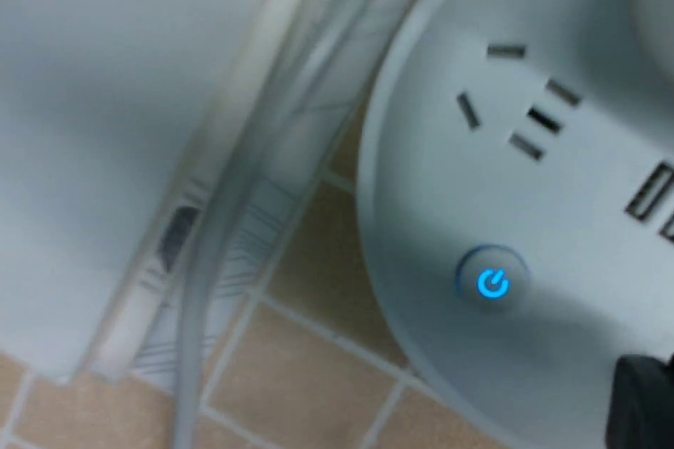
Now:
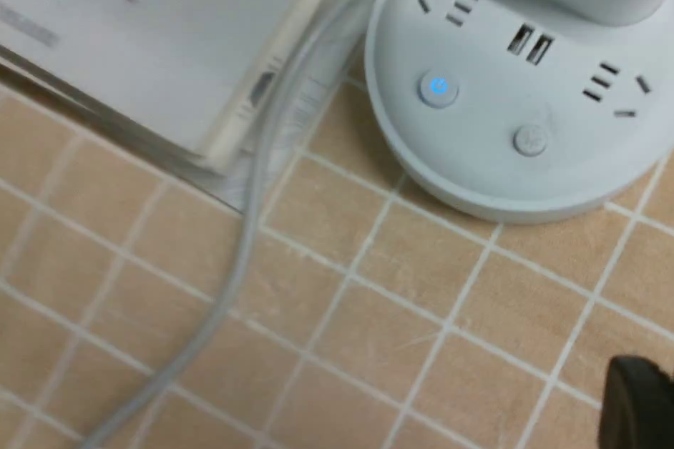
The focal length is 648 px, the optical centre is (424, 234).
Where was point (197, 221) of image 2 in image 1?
[106, 395]
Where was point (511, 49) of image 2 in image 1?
[632, 210]
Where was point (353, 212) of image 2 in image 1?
[345, 397]
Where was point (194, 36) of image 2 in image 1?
[34, 169]
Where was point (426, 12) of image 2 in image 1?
[474, 127]
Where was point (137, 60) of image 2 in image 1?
out of view
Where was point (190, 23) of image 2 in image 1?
[24, 141]
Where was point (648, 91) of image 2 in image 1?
out of view
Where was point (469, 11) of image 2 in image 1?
[558, 129]
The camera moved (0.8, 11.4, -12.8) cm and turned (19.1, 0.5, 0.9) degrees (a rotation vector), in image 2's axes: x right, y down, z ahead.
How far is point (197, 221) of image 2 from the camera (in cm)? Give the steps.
Match in image 1: (106, 395)
Lens distortion: small
Without the rotation = (106, 395) rotated by (-19.1, -0.5, -0.9) degrees = (52, 664)
Disparity in y = 664 - 221 = 443 px
Pixels from centre = 664 - 234 = 430 px
Depth = (focal length * move down - pixels from centre * move ahead) / disparity = (648 * 11.4 - 430 * (-12.8)) / 443 = (7387.2 - (-5504)) / 443 = 12891.2 / 443 = 29.1 cm
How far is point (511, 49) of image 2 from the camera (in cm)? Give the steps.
Match in image 1: (632, 210)
Lens distortion: small
Without the rotation = (632, 210) rotated by (-19.1, -0.5, -0.9) degrees = (636, 428)
Disparity in y = 428 - 49 = 379 px
Pixels from centre = 428 - 234 = 194 px
Depth = (focal length * move down - pixels from centre * move ahead) / disparity = (648 * 11.4 - 194 * (-12.8)) / 379 = (7387.2 - (-2483.2)) / 379 = 9870.4 / 379 = 26.0 cm
